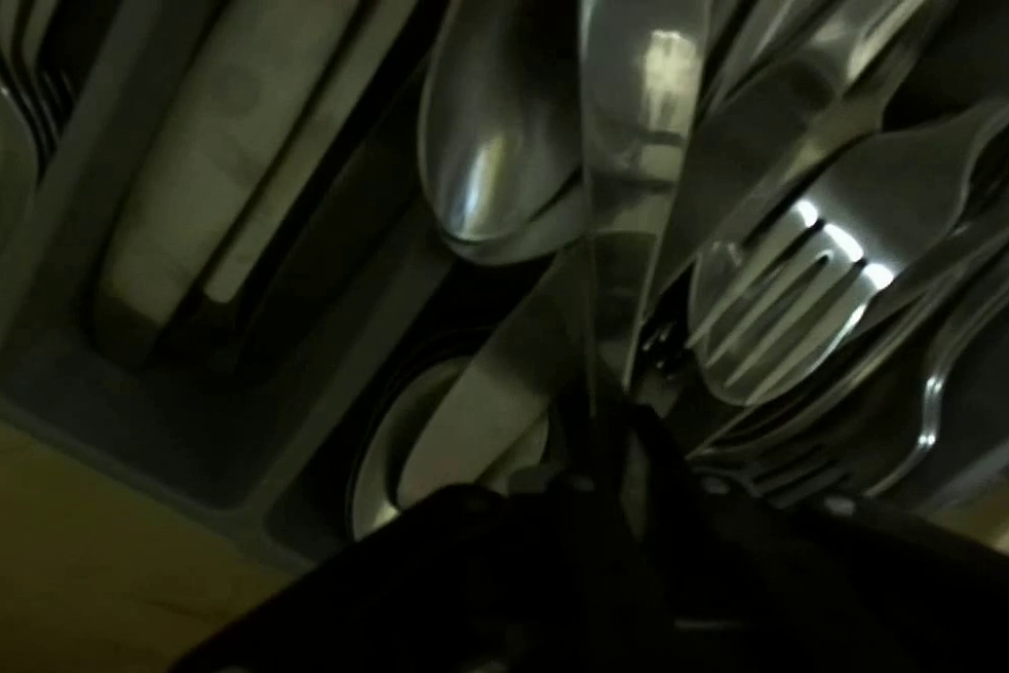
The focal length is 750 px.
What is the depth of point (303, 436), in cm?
16.6
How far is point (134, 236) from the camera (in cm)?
16.4
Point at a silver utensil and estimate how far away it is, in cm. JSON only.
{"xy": [643, 34], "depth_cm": 12.3}
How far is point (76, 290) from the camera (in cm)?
16.4
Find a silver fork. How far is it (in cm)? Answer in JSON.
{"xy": [802, 291], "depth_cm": 15.6}
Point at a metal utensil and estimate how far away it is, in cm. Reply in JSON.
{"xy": [496, 119], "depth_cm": 13.5}
